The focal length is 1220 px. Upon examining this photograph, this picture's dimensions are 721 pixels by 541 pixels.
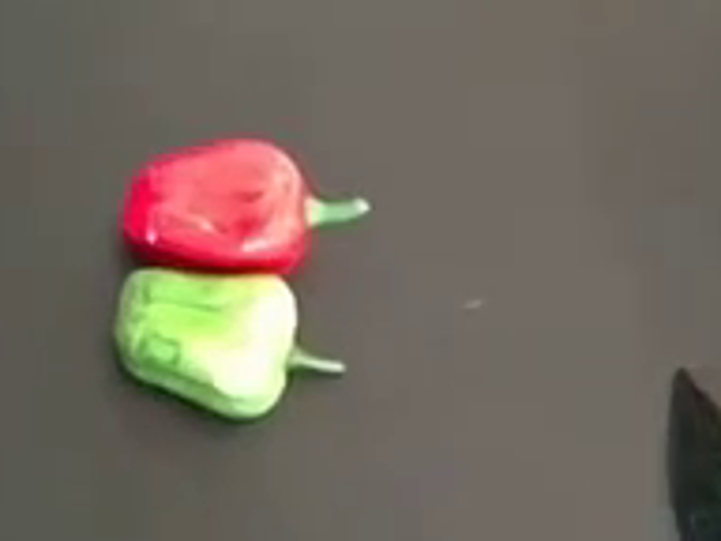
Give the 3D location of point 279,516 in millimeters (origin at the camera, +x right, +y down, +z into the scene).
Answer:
(-17, 50, 249)

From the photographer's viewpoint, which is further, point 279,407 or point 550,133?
point 550,133

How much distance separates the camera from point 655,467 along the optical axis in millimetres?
264

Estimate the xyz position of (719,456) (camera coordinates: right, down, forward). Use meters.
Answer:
(0.027, 0.014, 0.096)

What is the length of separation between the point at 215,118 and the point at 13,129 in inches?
1.83

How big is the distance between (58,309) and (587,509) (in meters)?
0.119

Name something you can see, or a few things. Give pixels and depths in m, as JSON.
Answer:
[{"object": "red pepper", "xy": [219, 208], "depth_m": 0.251}, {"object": "green pepper", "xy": [208, 343], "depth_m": 0.242}]

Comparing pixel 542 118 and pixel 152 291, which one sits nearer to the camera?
pixel 152 291

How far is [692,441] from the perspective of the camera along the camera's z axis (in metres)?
0.101

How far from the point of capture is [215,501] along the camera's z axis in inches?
9.78

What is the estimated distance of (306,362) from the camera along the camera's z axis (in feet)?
0.852

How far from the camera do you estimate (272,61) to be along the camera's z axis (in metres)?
0.289

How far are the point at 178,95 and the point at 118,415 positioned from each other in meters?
0.077

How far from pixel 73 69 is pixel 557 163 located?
0.116 meters

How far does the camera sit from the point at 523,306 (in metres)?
0.274

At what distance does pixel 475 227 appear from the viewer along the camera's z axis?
0.918 feet

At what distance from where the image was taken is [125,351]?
0.249 meters
